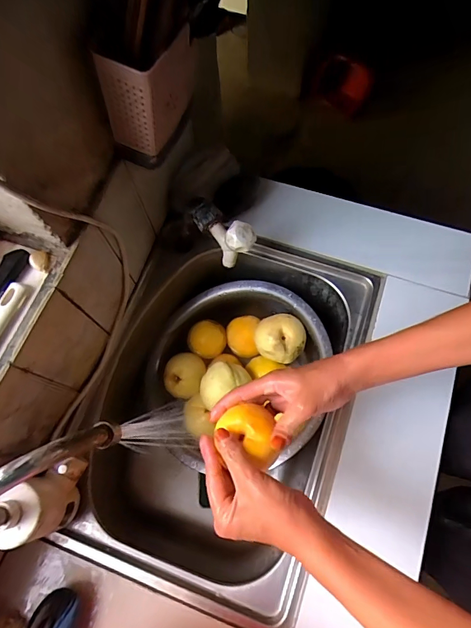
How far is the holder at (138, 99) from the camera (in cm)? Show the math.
Opposite edges: (187, 25), (117, 143)
True size ≈ 15.9 cm
Size in pixels = √((187 - 117)² + (143 - 25)²) = 137 px
Focal length ≈ 390 px
Distance from the camera = focal length · true size / size in pixels = 390 · 15.9 / 137 = 45.3 cm
